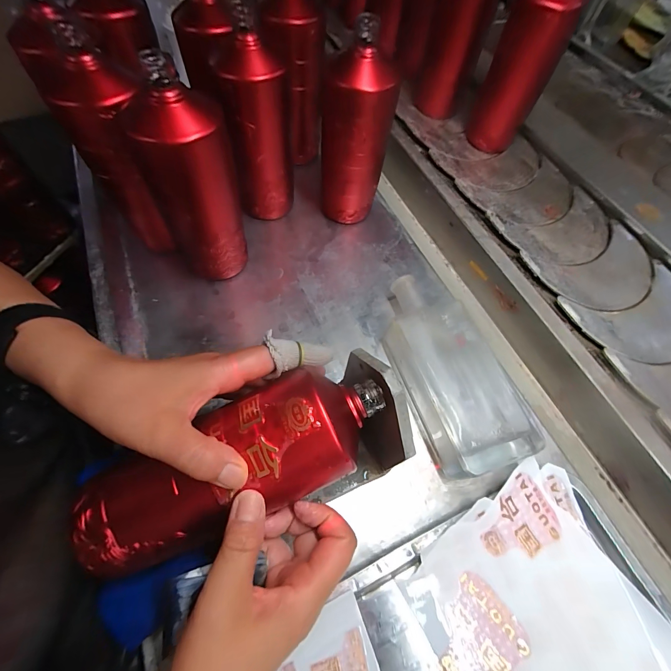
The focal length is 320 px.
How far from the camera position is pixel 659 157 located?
588 mm

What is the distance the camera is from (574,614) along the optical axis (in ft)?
0.91

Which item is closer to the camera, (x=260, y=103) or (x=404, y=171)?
(x=260, y=103)

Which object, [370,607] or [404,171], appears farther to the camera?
[404,171]

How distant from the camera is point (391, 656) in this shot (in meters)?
0.25

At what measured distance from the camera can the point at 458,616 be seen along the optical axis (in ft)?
0.89

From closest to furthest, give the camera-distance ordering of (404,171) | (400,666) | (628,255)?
(400,666) → (628,255) → (404,171)

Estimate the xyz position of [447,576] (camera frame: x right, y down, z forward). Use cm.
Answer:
(9.8, 21.1, 27.9)

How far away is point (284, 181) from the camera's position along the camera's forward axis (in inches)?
17.16

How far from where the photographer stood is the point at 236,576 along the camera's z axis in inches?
6.67

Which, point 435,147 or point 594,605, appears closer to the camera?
point 594,605

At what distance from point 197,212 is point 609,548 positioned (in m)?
0.51

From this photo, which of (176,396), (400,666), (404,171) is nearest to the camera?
(176,396)

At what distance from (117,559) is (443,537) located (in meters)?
0.25

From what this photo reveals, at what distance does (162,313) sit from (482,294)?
1.401 ft

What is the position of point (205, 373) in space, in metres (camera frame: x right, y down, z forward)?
(-0.084, 0.024, 0.207)

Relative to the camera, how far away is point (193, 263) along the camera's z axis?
0.40 metres

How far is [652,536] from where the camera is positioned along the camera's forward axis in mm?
341

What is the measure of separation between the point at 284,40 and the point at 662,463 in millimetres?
623

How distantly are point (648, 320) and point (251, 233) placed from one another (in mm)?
536

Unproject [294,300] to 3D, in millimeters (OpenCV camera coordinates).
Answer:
(-53, -45, 414)

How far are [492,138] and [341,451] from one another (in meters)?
0.61

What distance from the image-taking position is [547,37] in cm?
44.0
